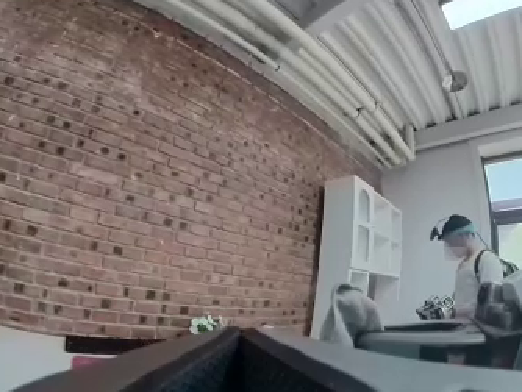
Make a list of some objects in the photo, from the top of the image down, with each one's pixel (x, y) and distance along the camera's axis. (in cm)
1. white bookshelf: [361, 231]; 159.6 cm
2. potted plant: [202, 324]; 97.0 cm

